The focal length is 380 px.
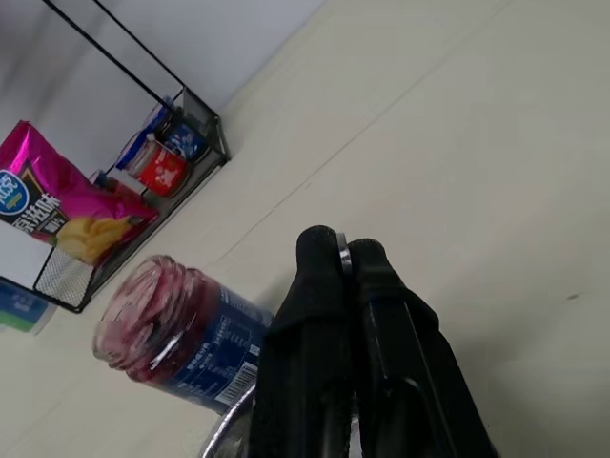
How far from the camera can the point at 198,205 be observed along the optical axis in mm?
453

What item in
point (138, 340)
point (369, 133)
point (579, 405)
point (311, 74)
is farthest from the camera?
point (311, 74)

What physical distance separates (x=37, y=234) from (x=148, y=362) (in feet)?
1.395

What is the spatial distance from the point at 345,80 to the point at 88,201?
0.353 meters

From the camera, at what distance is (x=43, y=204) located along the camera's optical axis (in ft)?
1.501

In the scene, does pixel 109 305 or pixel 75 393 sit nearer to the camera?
pixel 109 305

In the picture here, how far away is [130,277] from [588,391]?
0.640ft

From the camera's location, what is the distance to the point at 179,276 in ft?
0.617

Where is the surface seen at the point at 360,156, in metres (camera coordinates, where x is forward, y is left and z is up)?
(0.278, -0.042, 0.053)

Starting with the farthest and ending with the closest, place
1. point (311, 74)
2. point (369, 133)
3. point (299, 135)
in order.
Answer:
point (311, 74), point (299, 135), point (369, 133)

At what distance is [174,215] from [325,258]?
0.441m

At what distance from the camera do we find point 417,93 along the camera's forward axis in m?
0.276

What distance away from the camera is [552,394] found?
11.9 cm

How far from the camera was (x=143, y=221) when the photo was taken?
0.531 metres

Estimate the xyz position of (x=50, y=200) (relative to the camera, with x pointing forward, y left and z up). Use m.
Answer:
(0.457, 0.309, 0.035)

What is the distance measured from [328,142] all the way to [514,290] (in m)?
0.212

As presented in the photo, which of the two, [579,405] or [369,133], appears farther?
[369,133]

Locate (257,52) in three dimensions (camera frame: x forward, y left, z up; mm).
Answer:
(620, 75, 291)

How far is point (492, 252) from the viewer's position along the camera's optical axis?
0.535ft

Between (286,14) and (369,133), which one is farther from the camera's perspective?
(286,14)

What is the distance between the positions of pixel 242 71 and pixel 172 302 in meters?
0.547

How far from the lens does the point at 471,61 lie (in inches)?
10.13

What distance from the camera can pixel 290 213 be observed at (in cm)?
29.8
